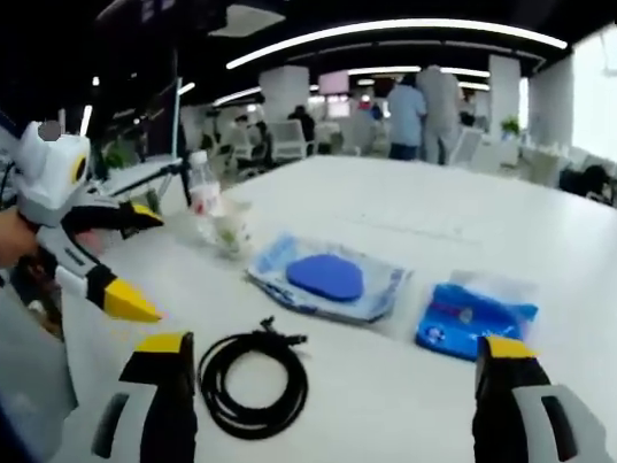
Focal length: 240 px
<question>Please report the distance between the lens and point (272, 67).</question>
<answer>458.8 cm</answer>
<question>Please report the distance between the lens and point (441, 244).</question>
<answer>37.0 cm</answer>
<question>Please report the distance between the lens and point (339, 403).</question>
<answer>17.1 cm</answer>
<question>Please report the distance between the lens and point (279, 171).</question>
<answer>94.4 cm</answer>
<question>Please report the distance between the lens and point (265, 429).</question>
<answer>14.9 cm</answer>
